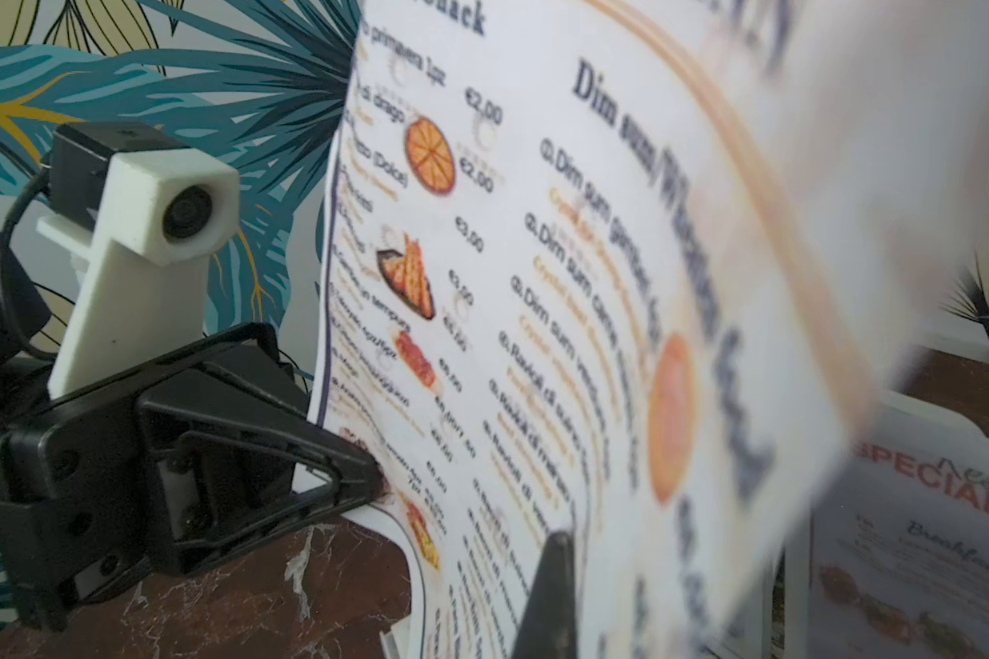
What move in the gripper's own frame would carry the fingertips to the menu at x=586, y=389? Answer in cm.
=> To get to the menu at x=586, y=389: 0.2 centimetres right, 2.3 centimetres up and 1.4 centimetres forward.
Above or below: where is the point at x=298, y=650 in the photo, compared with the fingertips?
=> The point at x=298, y=650 appears below the fingertips in the photo.
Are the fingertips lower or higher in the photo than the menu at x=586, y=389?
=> In the photo, the fingertips appear lower than the menu at x=586, y=389.
